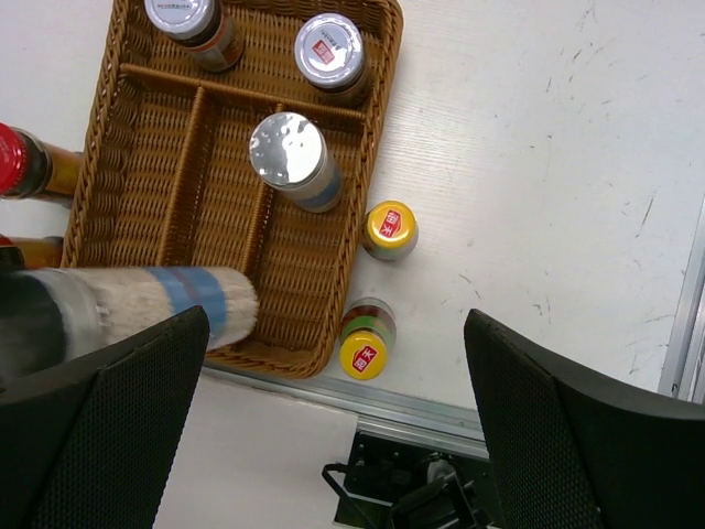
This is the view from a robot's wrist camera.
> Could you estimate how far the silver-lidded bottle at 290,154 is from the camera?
32.8 centimetres
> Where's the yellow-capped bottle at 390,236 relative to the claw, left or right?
Right
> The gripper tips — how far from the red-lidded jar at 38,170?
38.4 centimetres
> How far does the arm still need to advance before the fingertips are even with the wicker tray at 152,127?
35.3 centimetres
